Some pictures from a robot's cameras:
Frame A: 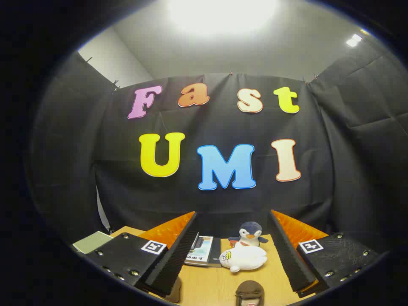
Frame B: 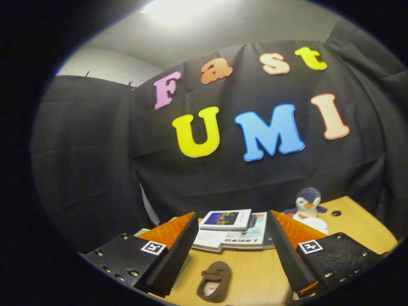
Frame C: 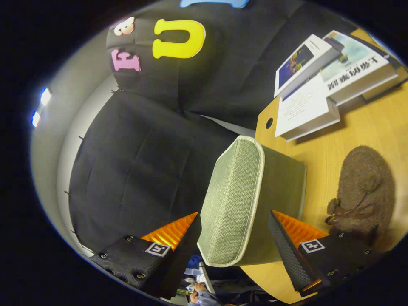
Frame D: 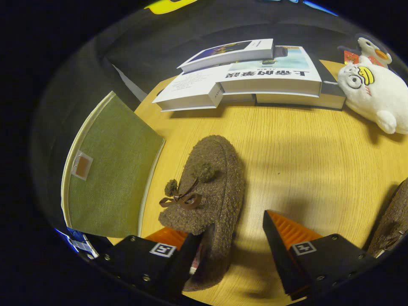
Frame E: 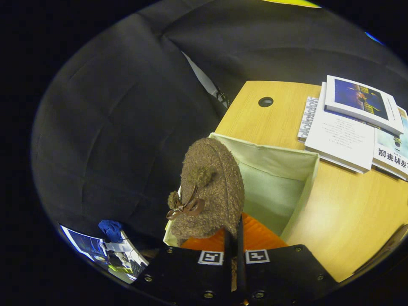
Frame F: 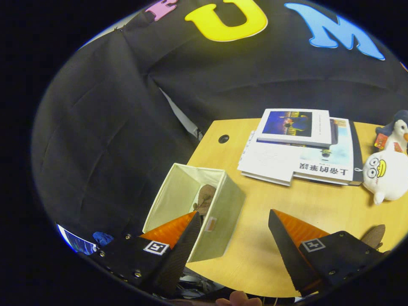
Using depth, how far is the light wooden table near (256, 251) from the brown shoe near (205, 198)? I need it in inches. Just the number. 10.0
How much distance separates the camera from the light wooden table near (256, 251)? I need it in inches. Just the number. 10.7
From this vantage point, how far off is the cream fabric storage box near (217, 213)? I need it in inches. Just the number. 11.3
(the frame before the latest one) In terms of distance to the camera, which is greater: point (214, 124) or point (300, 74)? point (214, 124)
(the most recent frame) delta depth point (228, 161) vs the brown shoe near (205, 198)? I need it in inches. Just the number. 4.5
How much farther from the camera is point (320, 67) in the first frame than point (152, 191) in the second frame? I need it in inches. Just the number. 6.5
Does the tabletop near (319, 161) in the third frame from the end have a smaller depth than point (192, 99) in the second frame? Yes
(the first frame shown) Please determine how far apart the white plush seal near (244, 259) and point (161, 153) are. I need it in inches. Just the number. 32.2
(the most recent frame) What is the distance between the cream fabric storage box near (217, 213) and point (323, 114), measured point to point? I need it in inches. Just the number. 18.5
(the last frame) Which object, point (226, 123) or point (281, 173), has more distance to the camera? point (226, 123)
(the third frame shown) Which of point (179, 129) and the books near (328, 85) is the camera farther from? point (179, 129)
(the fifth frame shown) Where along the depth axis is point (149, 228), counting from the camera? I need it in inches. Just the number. 35.5
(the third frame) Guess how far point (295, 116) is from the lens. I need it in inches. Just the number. 9.5
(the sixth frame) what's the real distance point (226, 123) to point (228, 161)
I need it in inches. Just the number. 12.0
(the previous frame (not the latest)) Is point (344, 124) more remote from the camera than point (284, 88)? No
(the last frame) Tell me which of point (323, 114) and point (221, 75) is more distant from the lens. point (221, 75)
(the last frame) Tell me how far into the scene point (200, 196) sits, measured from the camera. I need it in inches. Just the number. 18.3
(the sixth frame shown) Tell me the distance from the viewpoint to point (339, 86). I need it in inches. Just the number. 10.7
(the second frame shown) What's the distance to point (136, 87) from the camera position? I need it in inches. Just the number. 50.8
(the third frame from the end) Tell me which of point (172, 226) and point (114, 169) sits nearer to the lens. point (172, 226)
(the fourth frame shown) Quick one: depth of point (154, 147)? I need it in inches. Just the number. 11.3
